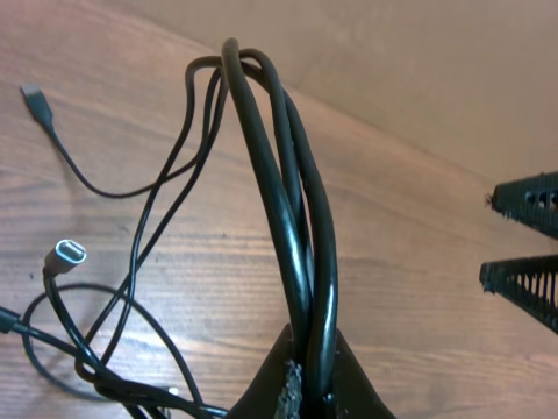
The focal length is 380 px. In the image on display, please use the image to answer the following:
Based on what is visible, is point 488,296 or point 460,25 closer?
point 460,25

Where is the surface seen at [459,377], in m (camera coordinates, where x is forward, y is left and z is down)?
(0.516, -0.260, 0.242)

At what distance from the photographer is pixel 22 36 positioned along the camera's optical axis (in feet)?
1.298

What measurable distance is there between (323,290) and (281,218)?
1.8 centimetres

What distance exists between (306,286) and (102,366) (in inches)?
11.47

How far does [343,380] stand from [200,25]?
0.519 m

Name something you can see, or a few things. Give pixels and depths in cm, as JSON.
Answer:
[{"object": "pale wall", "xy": [467, 70], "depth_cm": 54.9}]

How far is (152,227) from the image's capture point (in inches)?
15.02

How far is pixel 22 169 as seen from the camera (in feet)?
1.133

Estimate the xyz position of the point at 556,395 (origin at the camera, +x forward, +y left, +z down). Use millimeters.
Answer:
(623, -497, 334)

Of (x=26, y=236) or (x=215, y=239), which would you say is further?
(x=215, y=239)

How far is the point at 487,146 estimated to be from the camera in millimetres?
708

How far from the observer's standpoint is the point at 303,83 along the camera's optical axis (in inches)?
22.74

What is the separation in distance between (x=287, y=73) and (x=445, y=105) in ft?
0.899

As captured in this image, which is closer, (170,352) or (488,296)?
(170,352)

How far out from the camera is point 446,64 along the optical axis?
1.778 ft

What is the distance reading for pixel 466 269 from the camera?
63.3 cm

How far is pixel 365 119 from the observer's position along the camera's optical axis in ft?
2.117
